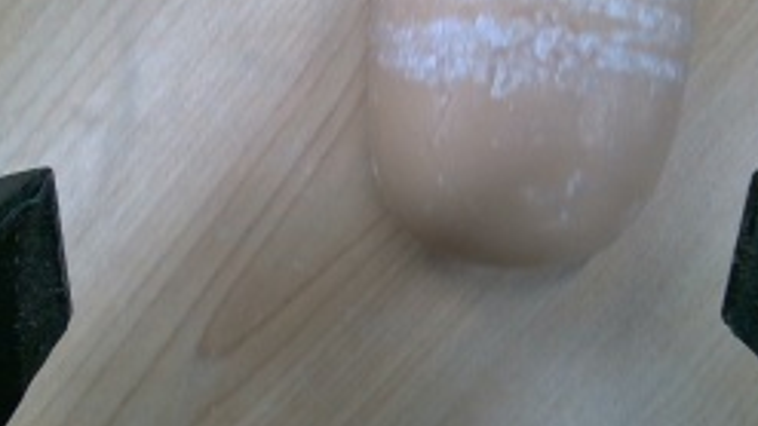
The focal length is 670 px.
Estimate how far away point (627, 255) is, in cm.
14.1
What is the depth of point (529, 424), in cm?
14.3
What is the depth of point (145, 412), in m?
0.145
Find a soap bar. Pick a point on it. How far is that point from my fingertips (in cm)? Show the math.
Where the fingertips would meet: pixel (382, 225), depth ~ 11.4 cm
Soap bar: pixel (535, 44), depth ~ 11.3 cm
Ahead = object depth - fingertip depth = 11.3 - 11.4 = -0.1 cm
Right of the fingertips ~ 2.6 cm
Down from the fingertips ~ -3.1 cm
Straight-line distance = sqrt(ahead**2 + right**2 + down**2) = sqrt((-0.1)**2 + 2.6**2 + (-3.1)**2) = 4.0 cm
